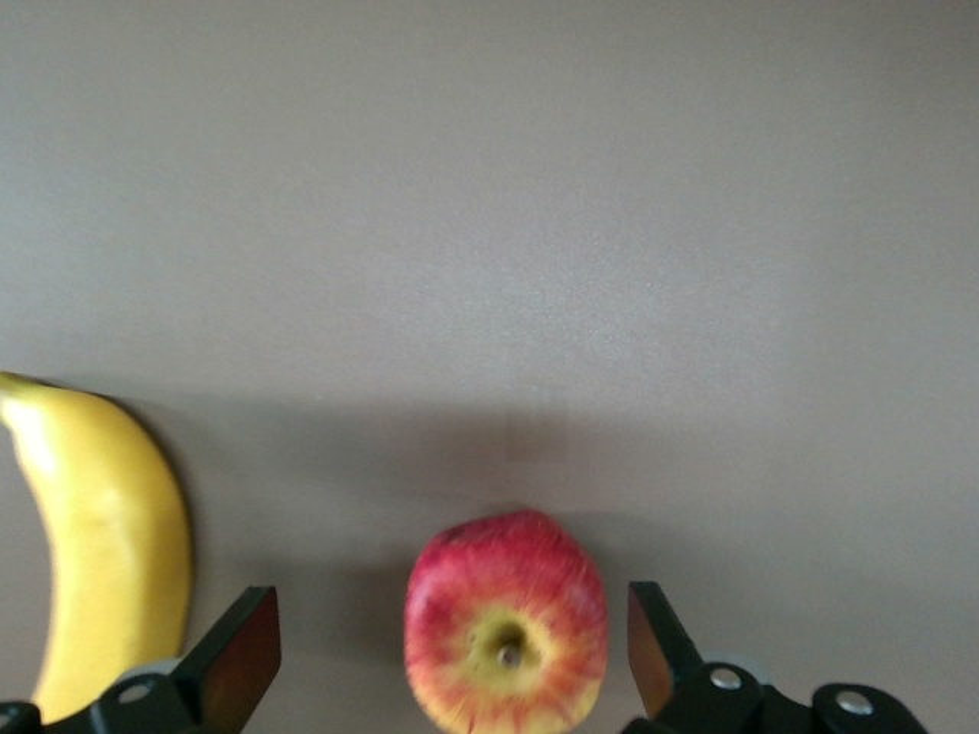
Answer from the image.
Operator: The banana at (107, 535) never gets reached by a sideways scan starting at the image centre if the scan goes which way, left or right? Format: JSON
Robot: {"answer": "right"}
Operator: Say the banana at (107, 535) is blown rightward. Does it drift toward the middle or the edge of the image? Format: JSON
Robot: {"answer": "the middle"}
